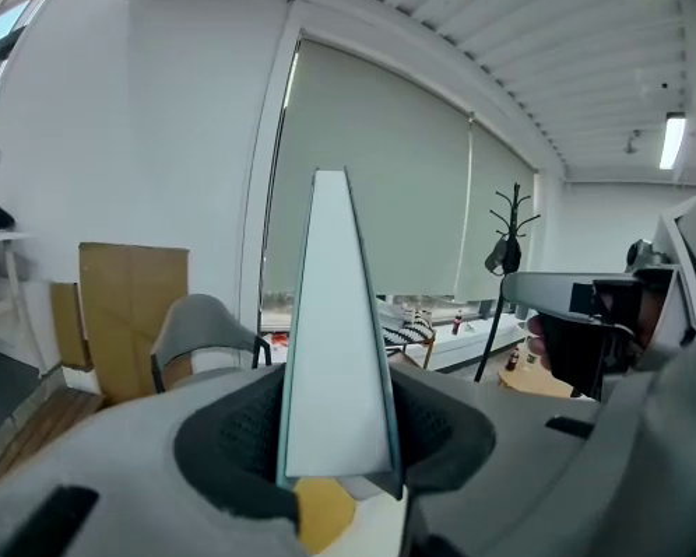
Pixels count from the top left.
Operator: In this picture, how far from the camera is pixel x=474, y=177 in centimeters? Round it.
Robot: 183 centimetres.
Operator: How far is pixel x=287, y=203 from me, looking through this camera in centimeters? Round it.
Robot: 120 centimetres.
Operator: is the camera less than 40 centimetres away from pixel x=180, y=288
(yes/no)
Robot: No.
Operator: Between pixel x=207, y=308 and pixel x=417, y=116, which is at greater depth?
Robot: Pixel x=417, y=116.
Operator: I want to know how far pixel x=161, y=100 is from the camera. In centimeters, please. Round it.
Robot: 61 centimetres.
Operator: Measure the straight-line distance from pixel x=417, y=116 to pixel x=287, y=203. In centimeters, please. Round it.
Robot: 132 centimetres.
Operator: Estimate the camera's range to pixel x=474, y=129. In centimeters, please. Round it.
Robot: 173 centimetres.
